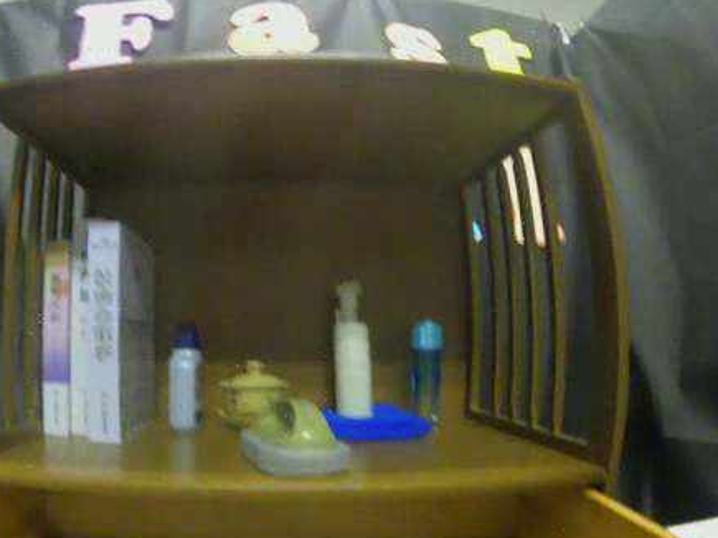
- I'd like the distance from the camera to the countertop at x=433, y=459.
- About 17.6 inches.
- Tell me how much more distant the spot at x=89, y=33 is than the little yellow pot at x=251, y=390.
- About 26.7 inches.
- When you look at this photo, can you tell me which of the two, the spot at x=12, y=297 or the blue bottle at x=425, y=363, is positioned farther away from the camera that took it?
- The blue bottle at x=425, y=363.
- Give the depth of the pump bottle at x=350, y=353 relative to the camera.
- About 25.0 inches.
